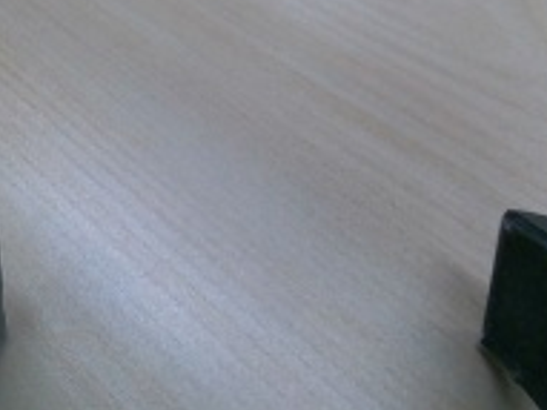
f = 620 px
From the camera's point of view, which is nearer: the spot at (499, 354) or the spot at (425, 27)?
spot at (499, 354)
How much farther into the scene does the spot at (282, 116) lie than the spot at (299, 362), in cm?
2.3
Estimate how far the spot at (95, 316) lies from the spot at (299, 362) in the physical scene. Report lengths in cm.
3.5
Report the depth value at the spot at (95, 316). Report lengths in cm.
10.2
what is distance of the spot at (250, 250) to the camera
Report lengths in cm.
11.2
Say whether the spot at (187, 368) is located less than 23 cm from the camera that shot this. Yes or no?
Yes
how far away is the spot at (250, 250) from the spot at (425, 27)
Report lengths in cm.
6.7
